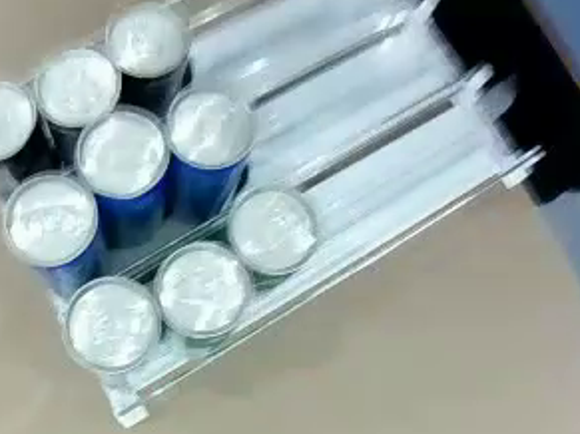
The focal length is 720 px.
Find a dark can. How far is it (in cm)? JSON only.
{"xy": [120, 158], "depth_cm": 39.4}
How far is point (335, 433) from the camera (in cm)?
51.8
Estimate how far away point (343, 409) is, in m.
0.521
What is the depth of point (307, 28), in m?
0.555
